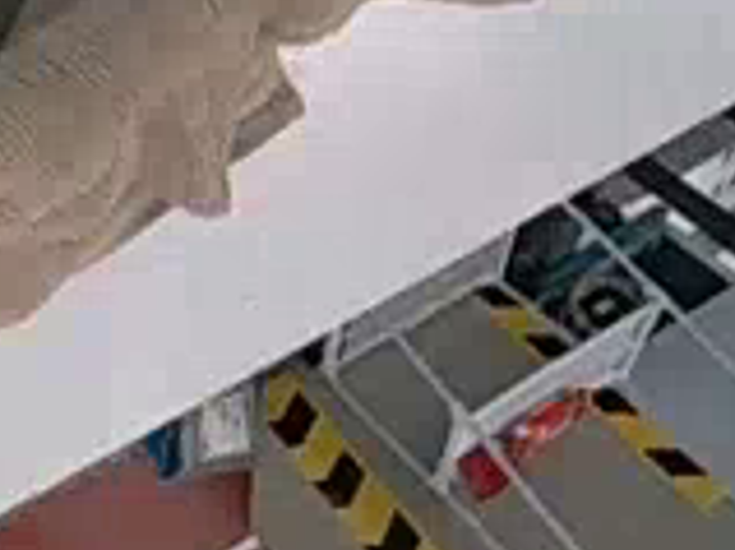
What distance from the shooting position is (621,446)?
2491 millimetres

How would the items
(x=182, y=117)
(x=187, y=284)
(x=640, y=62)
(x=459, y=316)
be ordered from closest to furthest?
(x=182, y=117), (x=187, y=284), (x=640, y=62), (x=459, y=316)

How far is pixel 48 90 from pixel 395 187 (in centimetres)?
30.3

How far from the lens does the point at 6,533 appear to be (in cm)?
219.8

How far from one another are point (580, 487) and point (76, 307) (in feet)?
6.909

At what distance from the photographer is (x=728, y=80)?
30.66 inches

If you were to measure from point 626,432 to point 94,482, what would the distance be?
1.243 meters

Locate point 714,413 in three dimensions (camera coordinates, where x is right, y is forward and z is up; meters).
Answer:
(0.761, 2.498, -0.315)

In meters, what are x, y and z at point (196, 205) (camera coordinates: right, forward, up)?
(-0.072, 0.414, 0.029)

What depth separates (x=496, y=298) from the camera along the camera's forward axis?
9.005 feet

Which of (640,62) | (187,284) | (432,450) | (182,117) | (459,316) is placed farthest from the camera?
(459,316)

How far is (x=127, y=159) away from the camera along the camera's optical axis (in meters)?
0.372

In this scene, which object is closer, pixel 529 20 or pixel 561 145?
pixel 529 20

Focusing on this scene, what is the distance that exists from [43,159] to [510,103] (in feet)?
1.137

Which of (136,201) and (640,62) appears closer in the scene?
(136,201)

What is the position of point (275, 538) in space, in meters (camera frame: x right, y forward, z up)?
(-0.271, 2.892, -0.756)

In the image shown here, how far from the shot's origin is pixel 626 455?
2.477 m

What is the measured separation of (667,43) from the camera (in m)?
0.681

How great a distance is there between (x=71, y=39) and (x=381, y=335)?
7.390 feet

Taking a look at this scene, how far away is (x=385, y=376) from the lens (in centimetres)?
248.1

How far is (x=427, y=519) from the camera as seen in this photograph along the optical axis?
2276 mm

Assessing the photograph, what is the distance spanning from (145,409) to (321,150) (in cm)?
18.2
